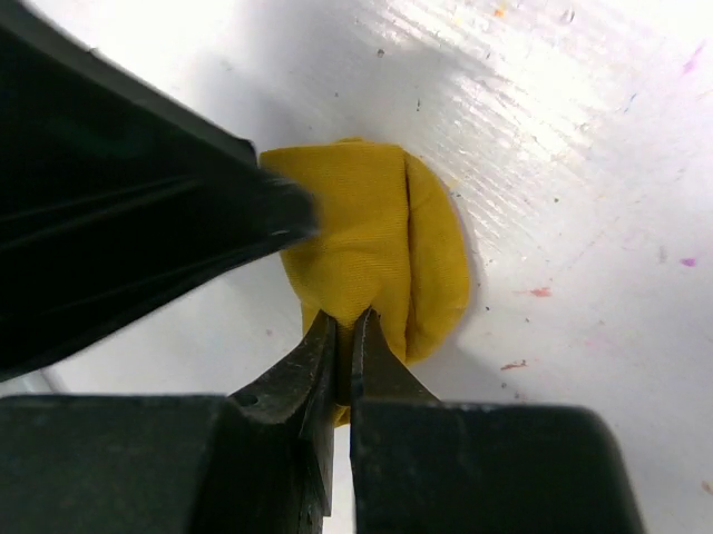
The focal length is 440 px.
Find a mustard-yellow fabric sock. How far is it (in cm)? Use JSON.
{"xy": [387, 253], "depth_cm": 14.1}
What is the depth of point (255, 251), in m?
0.114
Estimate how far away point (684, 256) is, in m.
0.125
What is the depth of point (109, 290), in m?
0.097
